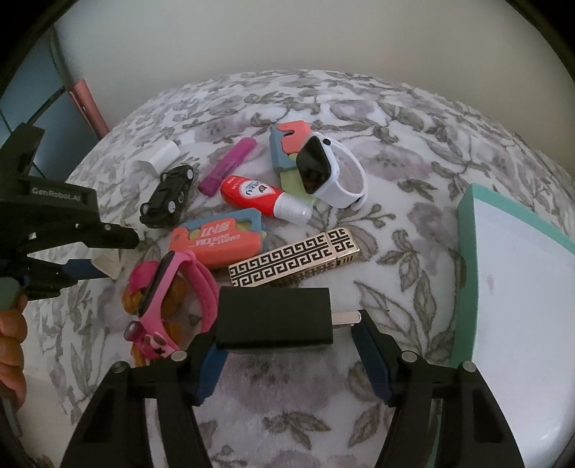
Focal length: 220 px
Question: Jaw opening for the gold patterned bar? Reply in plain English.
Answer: Measured across, the gold patterned bar comes to 0.9 inches.

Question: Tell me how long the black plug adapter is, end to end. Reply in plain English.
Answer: The object referred to as the black plug adapter is roughly 1.9 inches long.

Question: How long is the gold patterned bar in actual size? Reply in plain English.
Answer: In real life, the gold patterned bar is about 3.0 inches long.

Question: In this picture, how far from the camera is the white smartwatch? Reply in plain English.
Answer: The white smartwatch appears at a camera distance of 5.1 inches.

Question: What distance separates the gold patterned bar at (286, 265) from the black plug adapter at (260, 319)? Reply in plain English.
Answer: The real-world distance between the gold patterned bar at (286, 265) and the black plug adapter at (260, 319) is approximately 1.8 inches.

